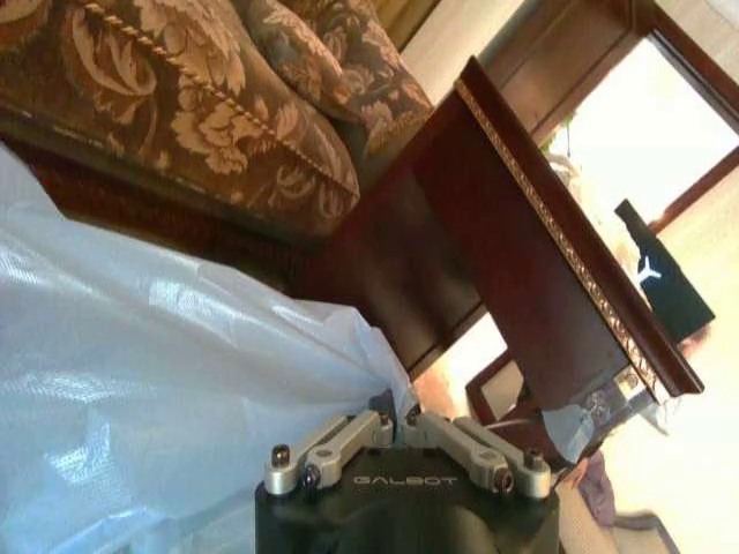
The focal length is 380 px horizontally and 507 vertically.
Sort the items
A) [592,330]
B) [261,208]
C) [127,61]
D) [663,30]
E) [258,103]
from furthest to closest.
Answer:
[663,30]
[261,208]
[258,103]
[127,61]
[592,330]

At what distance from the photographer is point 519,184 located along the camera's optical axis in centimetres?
56.8

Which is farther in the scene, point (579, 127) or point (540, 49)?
point (579, 127)

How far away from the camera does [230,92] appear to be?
767 millimetres

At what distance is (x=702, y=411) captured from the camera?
86.03 inches

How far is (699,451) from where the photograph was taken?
2167 millimetres

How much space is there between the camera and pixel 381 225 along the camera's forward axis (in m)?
0.708

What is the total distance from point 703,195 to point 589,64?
3.164 ft

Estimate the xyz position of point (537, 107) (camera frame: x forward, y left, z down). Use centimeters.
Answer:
(259.1, -113.1, -89.6)

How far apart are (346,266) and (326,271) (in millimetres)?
41

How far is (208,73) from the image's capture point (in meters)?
0.720

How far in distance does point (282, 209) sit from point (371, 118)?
0.451m

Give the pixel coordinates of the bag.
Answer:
(150, 391)

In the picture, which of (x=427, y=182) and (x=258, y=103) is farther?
(x=258, y=103)

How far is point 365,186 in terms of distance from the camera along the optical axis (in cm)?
129.0

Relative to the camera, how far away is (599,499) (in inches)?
85.41

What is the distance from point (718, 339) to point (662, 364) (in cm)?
243.2

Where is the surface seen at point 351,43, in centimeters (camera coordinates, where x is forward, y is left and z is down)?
(145.9, 8.7, -69.2)
